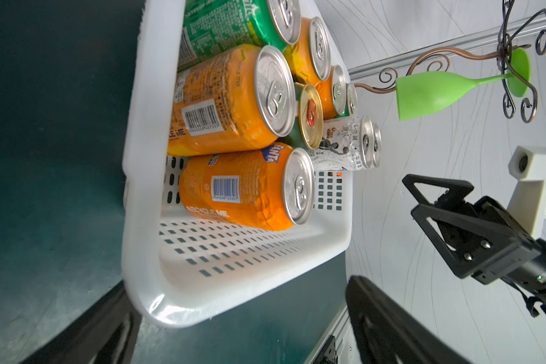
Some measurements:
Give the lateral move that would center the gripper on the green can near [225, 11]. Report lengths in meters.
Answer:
0.014 left
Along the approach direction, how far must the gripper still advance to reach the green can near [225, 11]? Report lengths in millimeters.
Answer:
107
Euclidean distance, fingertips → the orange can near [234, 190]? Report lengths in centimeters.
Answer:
7.0
